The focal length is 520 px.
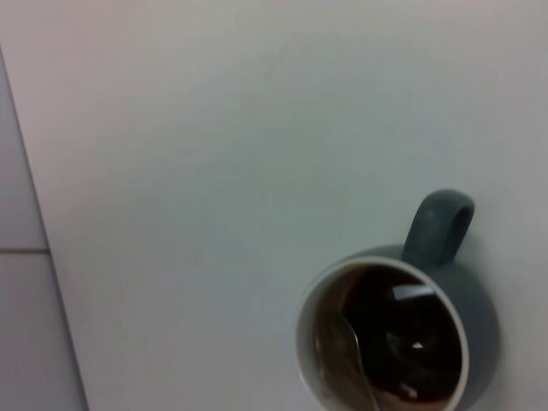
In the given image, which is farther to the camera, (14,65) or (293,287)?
(14,65)

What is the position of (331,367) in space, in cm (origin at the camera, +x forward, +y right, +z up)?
(27.3, 3.3, -8.4)

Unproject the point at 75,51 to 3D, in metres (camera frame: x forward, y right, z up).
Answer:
(0.458, -0.167, 0.136)

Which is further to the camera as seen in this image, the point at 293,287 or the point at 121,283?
the point at 121,283

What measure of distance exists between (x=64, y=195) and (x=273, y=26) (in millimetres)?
229

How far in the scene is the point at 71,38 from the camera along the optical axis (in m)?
0.461

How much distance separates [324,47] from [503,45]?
10.8cm

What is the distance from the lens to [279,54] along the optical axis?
0.363m

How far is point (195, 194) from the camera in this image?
1.273ft

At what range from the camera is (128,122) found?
42.3cm

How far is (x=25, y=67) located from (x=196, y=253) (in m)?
0.258

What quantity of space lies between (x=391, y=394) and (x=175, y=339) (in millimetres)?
165

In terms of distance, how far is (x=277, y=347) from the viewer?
34.8cm

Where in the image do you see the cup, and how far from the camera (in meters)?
(481,301), 0.277 meters

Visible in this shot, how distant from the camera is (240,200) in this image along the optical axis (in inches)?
14.55

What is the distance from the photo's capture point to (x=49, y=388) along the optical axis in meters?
0.400

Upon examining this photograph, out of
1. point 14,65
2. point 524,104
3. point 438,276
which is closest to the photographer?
point 438,276

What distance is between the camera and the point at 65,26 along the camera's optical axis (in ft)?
1.528
